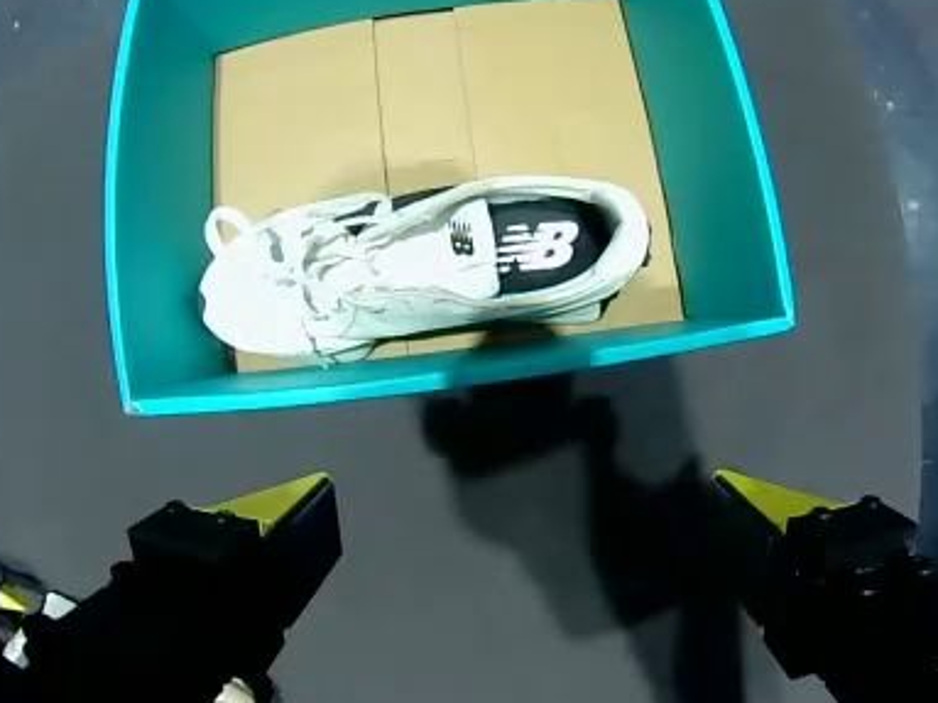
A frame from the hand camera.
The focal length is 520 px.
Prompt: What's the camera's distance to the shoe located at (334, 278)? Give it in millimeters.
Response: It's about 277 millimeters away.

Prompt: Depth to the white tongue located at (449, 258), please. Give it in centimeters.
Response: It's 27.1 centimeters away.

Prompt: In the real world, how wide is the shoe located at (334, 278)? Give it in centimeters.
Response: It measures about 7.3 centimeters.

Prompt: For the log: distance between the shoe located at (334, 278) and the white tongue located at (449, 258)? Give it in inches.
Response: Close to 2.7 inches.

